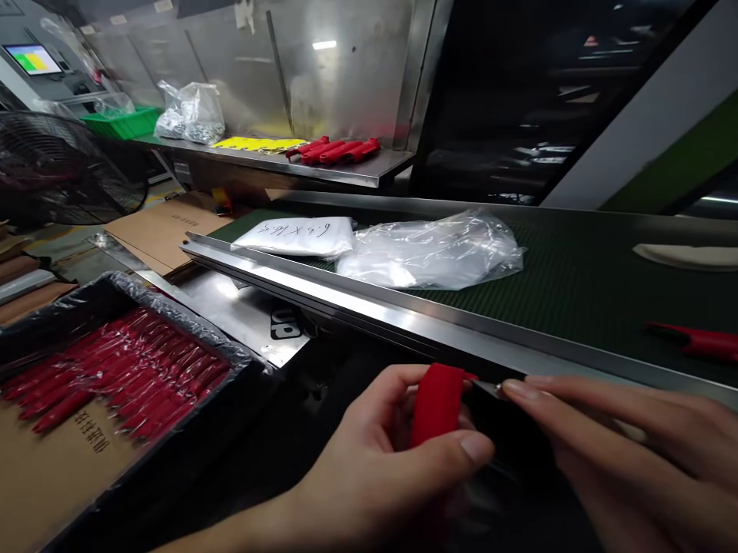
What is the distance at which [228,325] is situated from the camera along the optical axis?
0.60 meters

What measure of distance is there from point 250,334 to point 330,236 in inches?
15.30

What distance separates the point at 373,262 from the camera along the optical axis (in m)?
0.41

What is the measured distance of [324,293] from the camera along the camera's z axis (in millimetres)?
383

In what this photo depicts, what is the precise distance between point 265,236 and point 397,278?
28.3 centimetres

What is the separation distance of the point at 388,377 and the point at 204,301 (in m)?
0.69

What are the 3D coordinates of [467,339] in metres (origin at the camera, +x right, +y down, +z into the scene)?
(0.109, 0.095, 0.302)

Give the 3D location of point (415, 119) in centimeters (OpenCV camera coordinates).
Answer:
(7.9, -36.5, 45.5)

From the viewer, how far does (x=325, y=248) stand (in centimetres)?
44.1

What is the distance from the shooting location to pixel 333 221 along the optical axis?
520mm

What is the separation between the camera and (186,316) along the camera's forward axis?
405 millimetres

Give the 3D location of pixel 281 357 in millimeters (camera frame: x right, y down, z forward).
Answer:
(-201, 251, 537)

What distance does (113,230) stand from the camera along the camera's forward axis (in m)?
0.81

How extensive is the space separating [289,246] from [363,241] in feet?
0.45

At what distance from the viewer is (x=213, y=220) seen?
32.68 inches

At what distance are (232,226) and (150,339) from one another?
0.44 meters

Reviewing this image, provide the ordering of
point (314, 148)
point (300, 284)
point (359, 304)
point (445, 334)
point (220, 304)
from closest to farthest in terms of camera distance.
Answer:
1. point (445, 334)
2. point (359, 304)
3. point (300, 284)
4. point (314, 148)
5. point (220, 304)

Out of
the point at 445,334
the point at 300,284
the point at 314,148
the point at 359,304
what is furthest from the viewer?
the point at 314,148

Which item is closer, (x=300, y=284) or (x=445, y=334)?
(x=445, y=334)

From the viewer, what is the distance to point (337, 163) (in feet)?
1.50

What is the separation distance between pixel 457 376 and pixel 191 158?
1.22 metres

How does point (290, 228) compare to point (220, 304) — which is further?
point (220, 304)

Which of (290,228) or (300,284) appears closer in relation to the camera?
(300,284)
